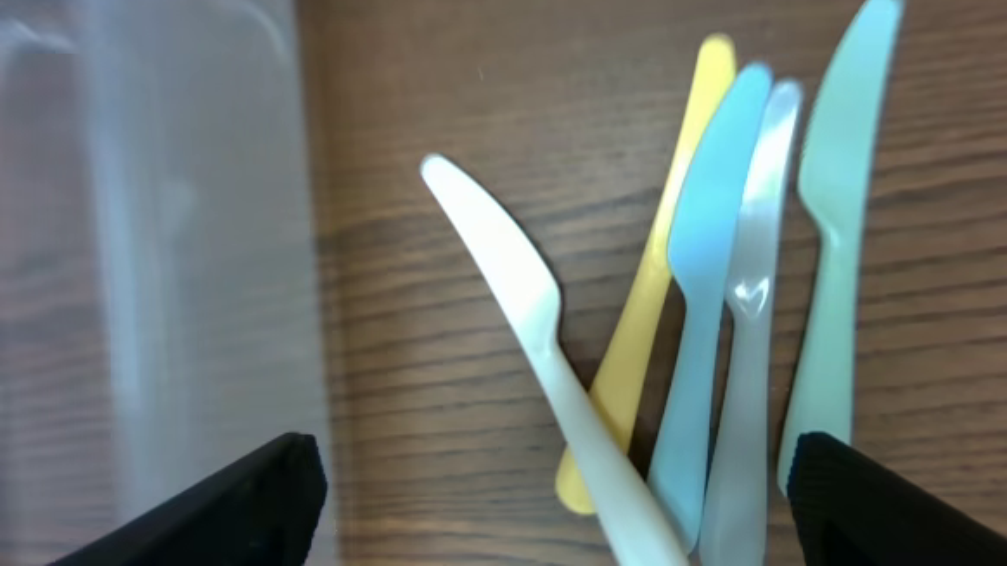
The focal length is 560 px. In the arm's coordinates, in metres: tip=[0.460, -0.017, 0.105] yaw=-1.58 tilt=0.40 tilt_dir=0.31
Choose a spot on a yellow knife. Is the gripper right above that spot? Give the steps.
Yellow knife: pixel (620, 376)
Spot straight below the gripper: (591, 334)
Offset right in the image ≈ 0.011 m
Offset up in the image ≈ -0.014 m
Image right, in the arm's axes = (cos(yaw), sin(yaw)) = (cos(-1.58), sin(-1.58)) = (-0.009, -1.000)
Image up, in the arm's axes = (-sin(yaw), cos(yaw)) = (1.000, -0.009)
Move = offset right × image right + offset up × image up = 0.011 × (-0.009, -1.000) + (-0.014) × (1.000, -0.009) = (-0.014, -0.011) m
Goal = tip + move = (0.460, -0.017) + (-0.014, -0.011) = (0.446, -0.028) m
Length of the move = √((-0.014)² + (-0.011)²) = 0.018 m
Lined up (within 0.02 m)? 0.018 < 0.02, so yes
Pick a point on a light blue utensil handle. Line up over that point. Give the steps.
Light blue utensil handle: pixel (679, 468)
Spot straight below the gripper: (591, 334)
Offset right in the image ≈ 0.032 m
Offset up in the image ≈ -0.046 m
Image right, in the arm's axes = (cos(yaw), sin(yaw)) = (cos(-1.58), sin(-1.58)) = (-0.009, -1.000)
Image up, in the arm's axes = (-sin(yaw), cos(yaw)) = (1.000, -0.009)
Move = offset right × image right + offset up × image up = 0.032 × (-0.009, -1.000) + (-0.046) × (1.000, -0.009) = (-0.046, -0.032) m
Goal = tip + move = (0.460, -0.017) + (-0.046, -0.032) = (0.414, -0.049) m
Length of the move = √((-0.046)² + (-0.032)²) = 0.056 m
Already lined up (within 0.02 m)? 0.056 ≥ 0.02, so no
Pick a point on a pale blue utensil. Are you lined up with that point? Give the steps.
Pale blue utensil: pixel (701, 236)
Spot straight below the gripper: (591, 334)
Offset right in the image ≈ 0.039 m
Offset up in the image ≈ 0.036 m
Image right, in the arm's axes = (cos(yaw), sin(yaw)) = (cos(-1.58), sin(-1.58)) = (-0.009, -1.000)
Image up, in the arm's axes = (-sin(yaw), cos(yaw)) = (1.000, -0.009)
Move = offset right × image right + offset up × image up = 0.039 × (-0.009, -1.000) + 0.036 × (1.000, -0.009) = (0.036, -0.039) m
Goal = tip + move = (0.460, -0.017) + (0.036, -0.039) = (0.496, -0.056) m
Length of the move = √(0.036² + (-0.039)²) = 0.053 m
Lined up (within 0.02 m)? 0.053 ≥ 0.02, so no
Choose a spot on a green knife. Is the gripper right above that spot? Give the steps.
Green knife: pixel (836, 165)
Spot straight below the gripper: (591, 334)
Offset right in the image ≈ 0.083 m
Offset up in the image ≈ 0.061 m
Image right, in the arm's axes = (cos(yaw), sin(yaw)) = (cos(-1.58), sin(-1.58)) = (-0.009, -1.000)
Image up, in the arm's axes = (-sin(yaw), cos(yaw)) = (1.000, -0.009)
Move = offset right × image right + offset up × image up = 0.083 × (-0.009, -1.000) + 0.061 × (1.000, -0.009) = (0.060, -0.084) m
Goal = tip + move = (0.460, -0.017) + (0.060, -0.084) = (0.520, -0.101) m
Length of the move = √(0.060² + (-0.084)²) = 0.103 m
Lined up (within 0.02 m)? 0.103 ≥ 0.02, so no
